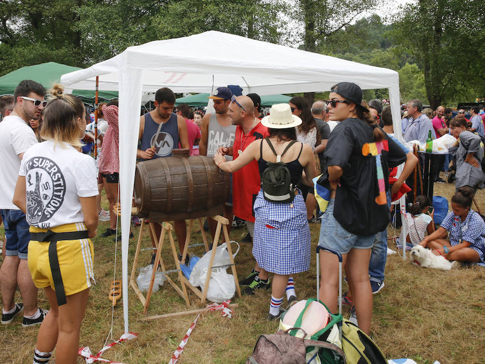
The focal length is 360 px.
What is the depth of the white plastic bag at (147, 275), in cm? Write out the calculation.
Opposite edges: (136, 279), (165, 279)
Real size ≈ 29.9 cm
Apparent size = 165 - 136 = 29 px
Distance = focal length · real size / apparent size = 360 · 29.9 / 29 = 371.2 cm
